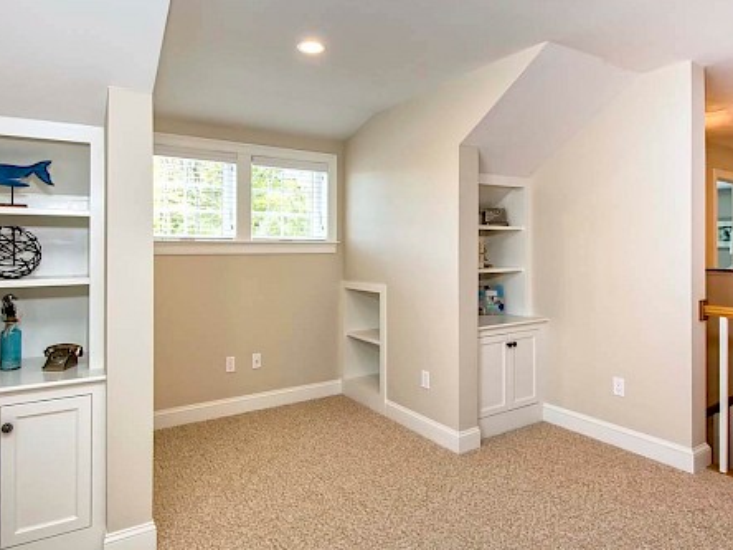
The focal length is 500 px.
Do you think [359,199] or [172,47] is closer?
[172,47]

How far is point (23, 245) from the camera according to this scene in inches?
90.4

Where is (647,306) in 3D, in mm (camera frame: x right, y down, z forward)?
(1703, 190, 3037)

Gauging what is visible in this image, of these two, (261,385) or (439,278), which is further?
(261,385)

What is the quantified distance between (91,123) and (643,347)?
10.6ft

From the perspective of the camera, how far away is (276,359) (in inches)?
159

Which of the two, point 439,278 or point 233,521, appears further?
point 439,278

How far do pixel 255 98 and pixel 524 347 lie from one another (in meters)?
2.56

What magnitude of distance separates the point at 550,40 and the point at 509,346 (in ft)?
6.36

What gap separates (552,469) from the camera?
2867mm

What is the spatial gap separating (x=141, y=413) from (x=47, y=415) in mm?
351

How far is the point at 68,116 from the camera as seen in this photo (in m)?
2.07

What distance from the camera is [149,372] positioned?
208 cm

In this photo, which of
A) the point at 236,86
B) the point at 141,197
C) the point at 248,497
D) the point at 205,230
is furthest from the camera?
the point at 205,230

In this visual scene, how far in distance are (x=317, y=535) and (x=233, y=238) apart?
2.31 metres

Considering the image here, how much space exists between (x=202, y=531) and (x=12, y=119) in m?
1.95

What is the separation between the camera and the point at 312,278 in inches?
165

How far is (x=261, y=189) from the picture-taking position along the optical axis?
157 inches

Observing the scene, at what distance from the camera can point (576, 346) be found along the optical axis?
3486 mm

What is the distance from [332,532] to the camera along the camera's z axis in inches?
87.8

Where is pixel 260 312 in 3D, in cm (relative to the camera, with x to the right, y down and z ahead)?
(-86, 30, 395)

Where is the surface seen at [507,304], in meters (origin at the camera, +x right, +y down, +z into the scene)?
(1.10, 0.23, 3.92)

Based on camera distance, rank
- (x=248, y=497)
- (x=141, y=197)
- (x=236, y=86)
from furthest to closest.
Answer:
(x=236, y=86) > (x=248, y=497) > (x=141, y=197)
